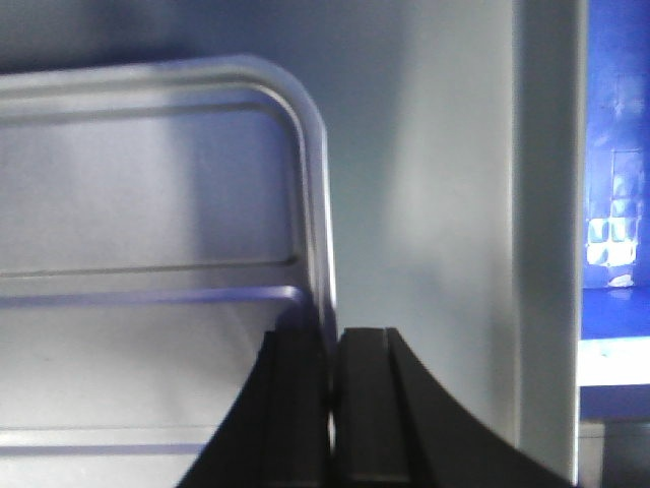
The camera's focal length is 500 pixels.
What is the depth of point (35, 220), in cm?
12.4
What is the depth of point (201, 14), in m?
0.136
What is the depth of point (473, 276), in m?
0.157
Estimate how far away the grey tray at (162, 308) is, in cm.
13.1
